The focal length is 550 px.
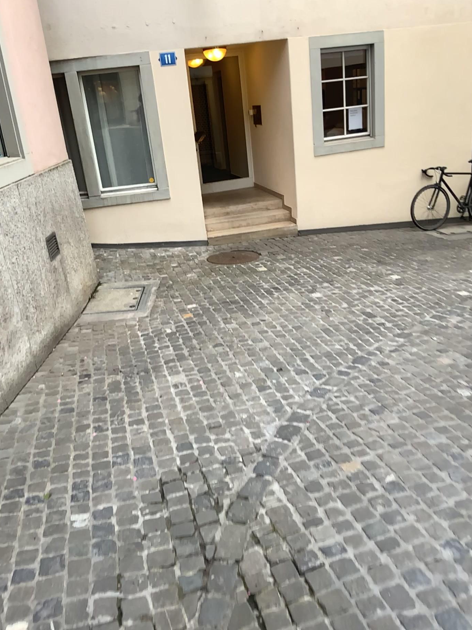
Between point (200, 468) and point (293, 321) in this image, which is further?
point (293, 321)

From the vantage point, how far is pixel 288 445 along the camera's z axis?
2.87 metres

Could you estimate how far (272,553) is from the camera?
2134 mm

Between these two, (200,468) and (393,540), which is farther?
(200,468)

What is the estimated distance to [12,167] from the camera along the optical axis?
445cm

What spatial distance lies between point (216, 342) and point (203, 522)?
6.71 feet

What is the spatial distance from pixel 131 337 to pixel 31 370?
0.87 m

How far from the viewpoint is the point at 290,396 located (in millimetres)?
3395

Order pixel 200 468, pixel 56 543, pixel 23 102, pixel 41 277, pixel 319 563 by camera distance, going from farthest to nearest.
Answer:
1. pixel 23 102
2. pixel 41 277
3. pixel 200 468
4. pixel 56 543
5. pixel 319 563

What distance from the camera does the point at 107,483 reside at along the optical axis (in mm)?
2661

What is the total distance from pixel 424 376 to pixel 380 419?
684 mm

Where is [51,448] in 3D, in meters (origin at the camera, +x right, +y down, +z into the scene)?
(-1.01, 0.73, 3.00)

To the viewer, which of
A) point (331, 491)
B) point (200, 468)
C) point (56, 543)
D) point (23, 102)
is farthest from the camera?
point (23, 102)

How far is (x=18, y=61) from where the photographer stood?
4.78m

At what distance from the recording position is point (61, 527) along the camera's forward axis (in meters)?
2.37

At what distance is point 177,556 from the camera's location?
2.19 meters

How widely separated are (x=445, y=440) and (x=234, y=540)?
122 cm

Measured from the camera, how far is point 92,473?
9.02ft

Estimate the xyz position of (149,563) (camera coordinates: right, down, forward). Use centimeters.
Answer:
(-34, 97, 216)

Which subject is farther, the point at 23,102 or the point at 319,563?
the point at 23,102

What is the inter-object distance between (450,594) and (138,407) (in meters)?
2.06

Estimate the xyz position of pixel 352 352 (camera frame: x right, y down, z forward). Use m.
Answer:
(0.85, 0.27, 4.00)

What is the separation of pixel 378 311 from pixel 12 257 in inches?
119
